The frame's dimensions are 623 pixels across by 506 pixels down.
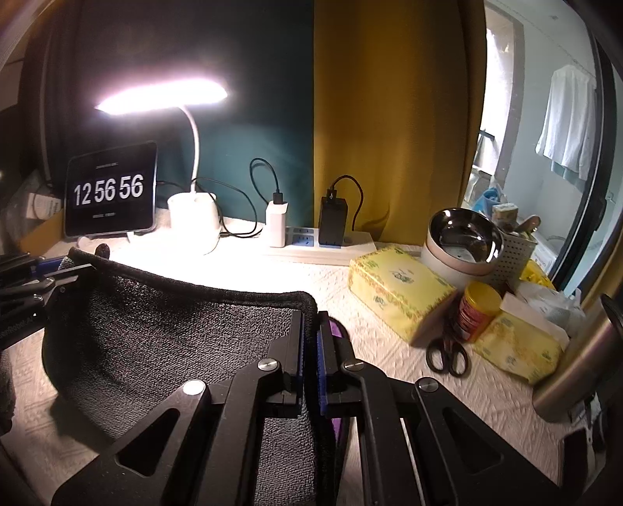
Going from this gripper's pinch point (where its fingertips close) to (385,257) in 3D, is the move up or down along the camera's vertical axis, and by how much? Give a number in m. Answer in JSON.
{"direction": "up", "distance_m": 0.034}

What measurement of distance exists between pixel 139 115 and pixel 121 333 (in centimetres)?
44.2

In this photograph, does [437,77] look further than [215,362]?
Yes

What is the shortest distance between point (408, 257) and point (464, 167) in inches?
7.23

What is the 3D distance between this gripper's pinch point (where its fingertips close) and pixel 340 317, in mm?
163

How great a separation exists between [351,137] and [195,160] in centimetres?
25.0

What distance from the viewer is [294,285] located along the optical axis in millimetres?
323

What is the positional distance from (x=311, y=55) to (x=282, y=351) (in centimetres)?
37.4

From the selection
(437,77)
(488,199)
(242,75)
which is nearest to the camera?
(437,77)

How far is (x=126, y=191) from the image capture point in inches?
14.03

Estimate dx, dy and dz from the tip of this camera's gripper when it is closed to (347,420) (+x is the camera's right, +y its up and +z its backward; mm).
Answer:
(33, -107, -41)

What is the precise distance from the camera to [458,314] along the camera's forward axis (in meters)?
0.255

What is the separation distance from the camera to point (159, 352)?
0.418 feet

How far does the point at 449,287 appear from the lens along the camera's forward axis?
25.8cm

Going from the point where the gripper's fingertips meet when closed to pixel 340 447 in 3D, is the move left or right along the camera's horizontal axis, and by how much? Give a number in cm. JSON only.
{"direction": "right", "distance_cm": 2.5}

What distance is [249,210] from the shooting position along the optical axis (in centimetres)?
42.5

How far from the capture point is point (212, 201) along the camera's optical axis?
0.371 meters

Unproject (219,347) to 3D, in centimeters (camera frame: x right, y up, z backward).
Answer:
(-5.3, -5.5, -12.9)

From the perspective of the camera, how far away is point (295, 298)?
134 mm

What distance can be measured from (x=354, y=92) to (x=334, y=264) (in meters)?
0.266

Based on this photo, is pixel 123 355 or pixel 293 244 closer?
pixel 123 355

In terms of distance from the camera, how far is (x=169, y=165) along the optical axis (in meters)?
0.396

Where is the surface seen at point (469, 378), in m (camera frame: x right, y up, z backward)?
(0.183, -0.142, -0.201)

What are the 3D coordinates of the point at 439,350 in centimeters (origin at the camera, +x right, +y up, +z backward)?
(15.7, -11.4, -23.9)

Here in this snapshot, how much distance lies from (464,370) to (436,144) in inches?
12.00

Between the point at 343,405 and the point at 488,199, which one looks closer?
the point at 343,405

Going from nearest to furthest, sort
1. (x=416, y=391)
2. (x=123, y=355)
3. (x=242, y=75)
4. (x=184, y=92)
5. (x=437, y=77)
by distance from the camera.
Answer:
(x=416, y=391) < (x=123, y=355) < (x=184, y=92) < (x=437, y=77) < (x=242, y=75)
